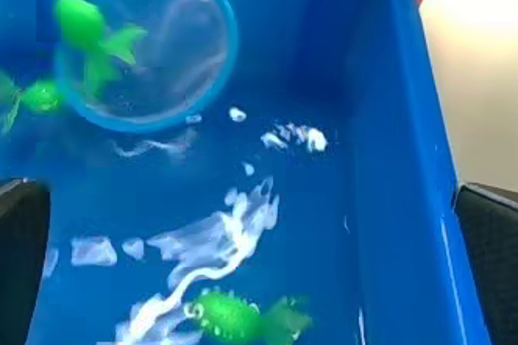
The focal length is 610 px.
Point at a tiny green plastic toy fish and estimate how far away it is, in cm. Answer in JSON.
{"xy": [233, 322], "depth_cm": 18.0}
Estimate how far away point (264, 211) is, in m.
0.222
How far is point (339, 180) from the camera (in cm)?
23.7
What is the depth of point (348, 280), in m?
0.205
